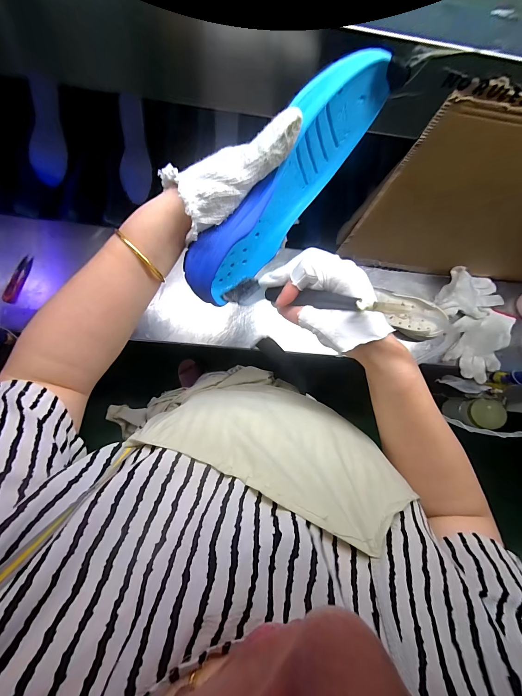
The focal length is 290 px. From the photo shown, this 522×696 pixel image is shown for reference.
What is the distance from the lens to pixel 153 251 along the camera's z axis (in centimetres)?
25.6

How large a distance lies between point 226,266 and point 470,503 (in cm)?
33.4

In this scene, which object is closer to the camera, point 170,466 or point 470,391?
point 170,466

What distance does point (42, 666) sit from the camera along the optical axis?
0.118 meters

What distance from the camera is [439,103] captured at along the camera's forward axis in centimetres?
29.5

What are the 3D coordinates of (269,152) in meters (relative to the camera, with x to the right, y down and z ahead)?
(0.007, -0.154, 0.228)

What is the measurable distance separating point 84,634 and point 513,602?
0.266m

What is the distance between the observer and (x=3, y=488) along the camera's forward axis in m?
0.170

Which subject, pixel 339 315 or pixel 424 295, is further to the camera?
pixel 424 295

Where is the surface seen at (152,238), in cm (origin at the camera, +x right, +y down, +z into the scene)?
(-9.2, -9.3, 24.6)

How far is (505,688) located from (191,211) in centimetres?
34.6

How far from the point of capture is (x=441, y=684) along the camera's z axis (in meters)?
0.143

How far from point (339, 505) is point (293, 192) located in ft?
0.963

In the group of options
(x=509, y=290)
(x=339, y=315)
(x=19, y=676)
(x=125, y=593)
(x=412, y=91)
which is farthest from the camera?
(x=509, y=290)

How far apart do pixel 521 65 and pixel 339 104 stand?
0.168 metres

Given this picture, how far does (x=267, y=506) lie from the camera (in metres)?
0.198

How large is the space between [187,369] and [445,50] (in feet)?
3.786

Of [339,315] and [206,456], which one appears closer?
[206,456]

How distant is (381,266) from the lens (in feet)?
2.205

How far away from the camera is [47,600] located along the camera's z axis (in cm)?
13.4

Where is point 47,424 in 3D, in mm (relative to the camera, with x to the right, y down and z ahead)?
(-163, 58, 220)

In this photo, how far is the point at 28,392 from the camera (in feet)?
0.753

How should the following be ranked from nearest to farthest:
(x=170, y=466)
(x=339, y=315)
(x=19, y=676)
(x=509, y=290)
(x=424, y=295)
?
(x=19, y=676) < (x=170, y=466) < (x=339, y=315) < (x=424, y=295) < (x=509, y=290)
